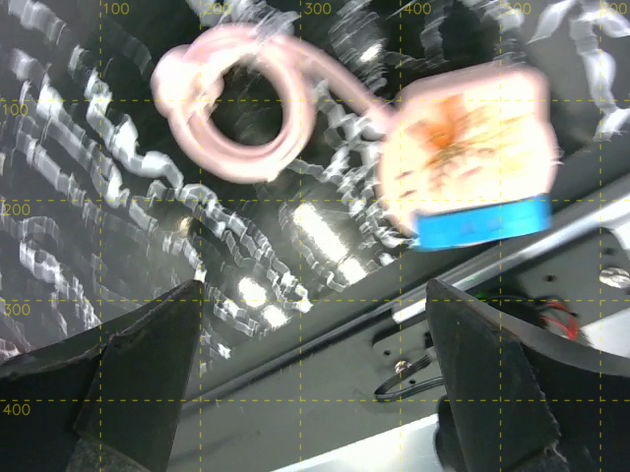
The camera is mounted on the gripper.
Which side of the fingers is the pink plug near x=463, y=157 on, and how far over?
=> 2.6 inches right
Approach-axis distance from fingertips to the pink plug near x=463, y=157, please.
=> 2.2 inches
